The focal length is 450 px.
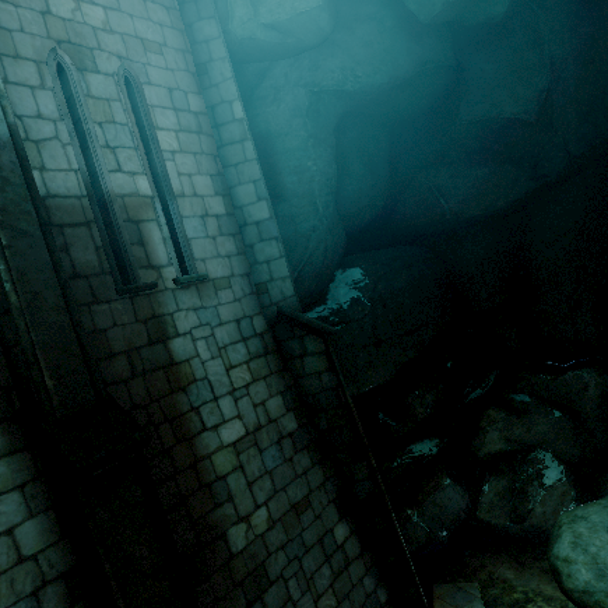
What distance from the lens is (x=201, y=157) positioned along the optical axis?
7.12 metres

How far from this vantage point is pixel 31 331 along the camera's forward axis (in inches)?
161

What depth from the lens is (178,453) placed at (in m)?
5.43

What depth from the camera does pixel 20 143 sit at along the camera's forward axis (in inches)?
174

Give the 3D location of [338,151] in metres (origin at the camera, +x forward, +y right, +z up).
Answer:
(9.54, 0.64, 3.05)

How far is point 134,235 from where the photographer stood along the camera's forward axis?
19.2ft

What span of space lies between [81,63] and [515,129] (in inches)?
378

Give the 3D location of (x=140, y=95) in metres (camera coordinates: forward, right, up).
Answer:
(6.46, -2.37, 2.94)

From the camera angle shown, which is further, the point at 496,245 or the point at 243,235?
the point at 496,245

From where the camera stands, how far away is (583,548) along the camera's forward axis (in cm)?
383

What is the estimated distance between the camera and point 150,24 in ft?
22.7

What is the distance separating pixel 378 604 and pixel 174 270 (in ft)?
20.8

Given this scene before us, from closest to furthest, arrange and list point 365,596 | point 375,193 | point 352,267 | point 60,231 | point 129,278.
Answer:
1. point 60,231
2. point 129,278
3. point 365,596
4. point 375,193
5. point 352,267

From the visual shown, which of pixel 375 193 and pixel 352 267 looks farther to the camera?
pixel 352 267

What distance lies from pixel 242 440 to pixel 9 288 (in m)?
3.63

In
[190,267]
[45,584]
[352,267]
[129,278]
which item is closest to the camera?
[45,584]

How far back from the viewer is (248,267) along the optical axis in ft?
24.2

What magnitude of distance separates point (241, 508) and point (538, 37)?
38.1 feet

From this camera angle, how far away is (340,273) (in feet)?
37.5

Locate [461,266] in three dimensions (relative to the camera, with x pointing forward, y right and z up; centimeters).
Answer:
(1347, 442, 100)

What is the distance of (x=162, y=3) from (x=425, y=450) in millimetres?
12404

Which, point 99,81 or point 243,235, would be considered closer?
point 99,81

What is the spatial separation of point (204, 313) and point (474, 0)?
7021 mm
